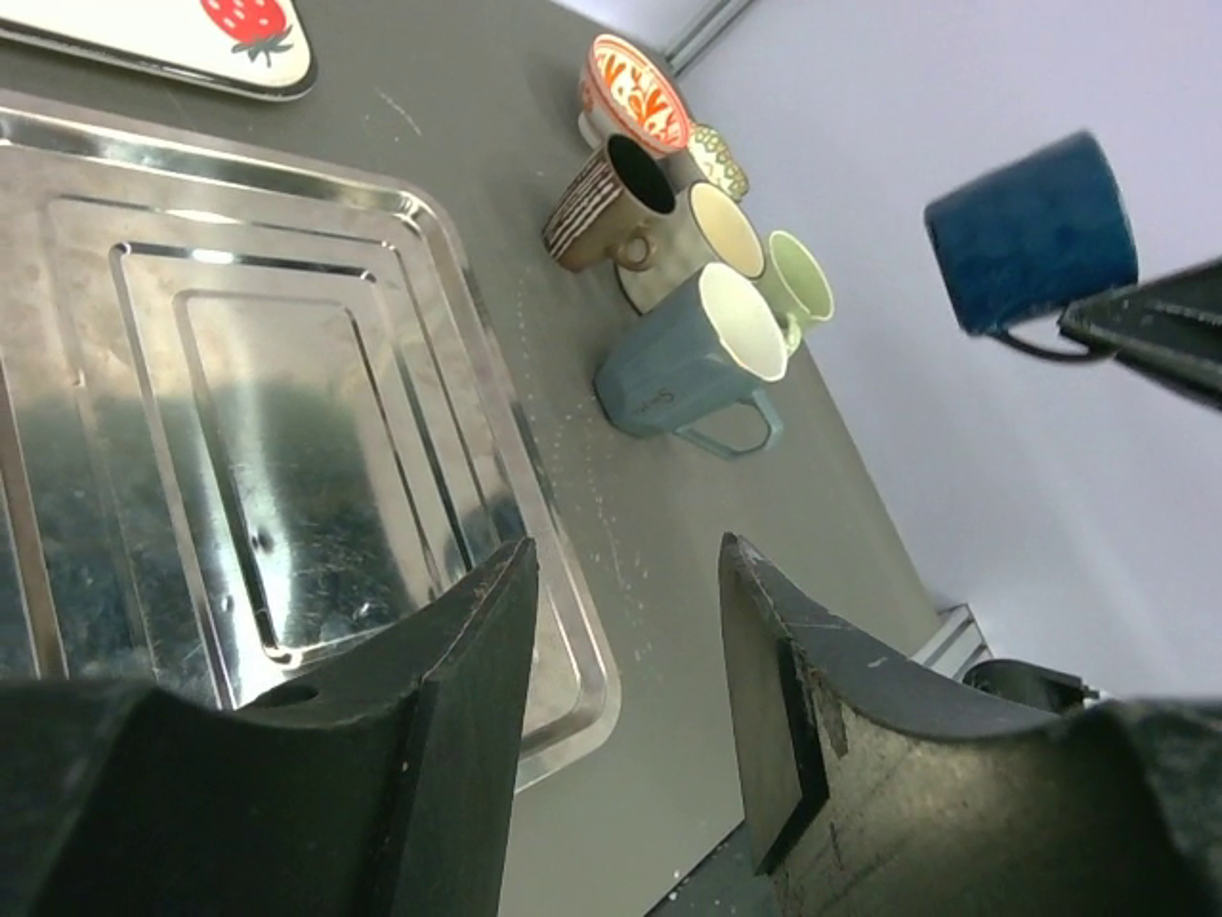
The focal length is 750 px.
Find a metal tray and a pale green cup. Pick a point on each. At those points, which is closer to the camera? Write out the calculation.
Metal tray: at (264, 444), depth ≈ 33.6 cm
Pale green cup: at (795, 287), depth ≈ 66.0 cm
Compare the depths: 33.6 < 66.0
Closer to the camera: metal tray
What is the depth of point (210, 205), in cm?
36.9
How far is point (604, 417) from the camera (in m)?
0.512
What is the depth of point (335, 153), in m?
0.442
